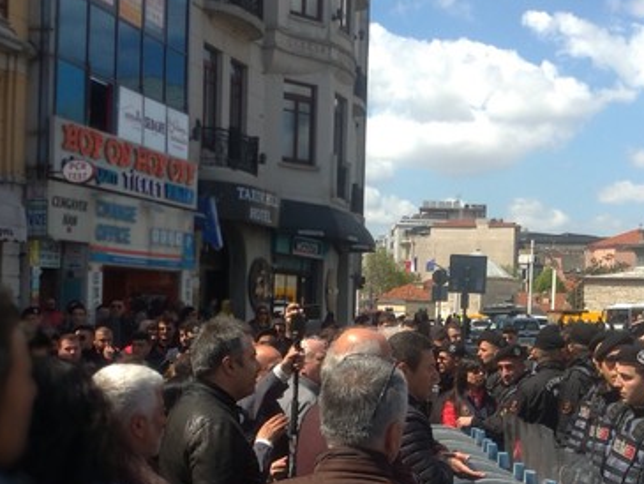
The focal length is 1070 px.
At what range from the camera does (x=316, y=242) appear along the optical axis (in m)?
28.8

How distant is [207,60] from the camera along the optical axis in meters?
24.5

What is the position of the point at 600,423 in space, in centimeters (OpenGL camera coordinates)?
(203, -131, -766)

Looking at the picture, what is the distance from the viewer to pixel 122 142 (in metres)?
18.9

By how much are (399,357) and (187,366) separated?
1.38 meters

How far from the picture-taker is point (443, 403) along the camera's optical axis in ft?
33.1

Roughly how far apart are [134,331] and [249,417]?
6.01 meters

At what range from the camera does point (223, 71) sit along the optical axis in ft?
81.7

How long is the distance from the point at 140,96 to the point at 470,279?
1448cm

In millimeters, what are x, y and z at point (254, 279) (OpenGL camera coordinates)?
(-1589, -915, -25706)

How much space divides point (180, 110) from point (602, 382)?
1386 centimetres

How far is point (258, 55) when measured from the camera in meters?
26.9

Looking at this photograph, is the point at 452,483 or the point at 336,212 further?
the point at 336,212

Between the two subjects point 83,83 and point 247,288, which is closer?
point 83,83

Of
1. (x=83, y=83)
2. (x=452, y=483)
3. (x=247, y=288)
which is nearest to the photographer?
(x=452, y=483)

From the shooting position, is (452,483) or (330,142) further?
(330,142)

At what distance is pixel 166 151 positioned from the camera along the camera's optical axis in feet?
68.0

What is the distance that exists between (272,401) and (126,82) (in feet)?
44.1

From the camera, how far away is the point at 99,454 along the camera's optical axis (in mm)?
2507

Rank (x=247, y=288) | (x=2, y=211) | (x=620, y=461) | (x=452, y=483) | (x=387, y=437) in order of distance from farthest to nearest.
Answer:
(x=247, y=288) > (x=2, y=211) > (x=620, y=461) > (x=452, y=483) > (x=387, y=437)

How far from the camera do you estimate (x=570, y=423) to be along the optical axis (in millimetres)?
9347

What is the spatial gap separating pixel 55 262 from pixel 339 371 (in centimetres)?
1458

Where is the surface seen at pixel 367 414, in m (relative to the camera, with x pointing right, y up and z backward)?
(0.14, -0.54, -3.34)
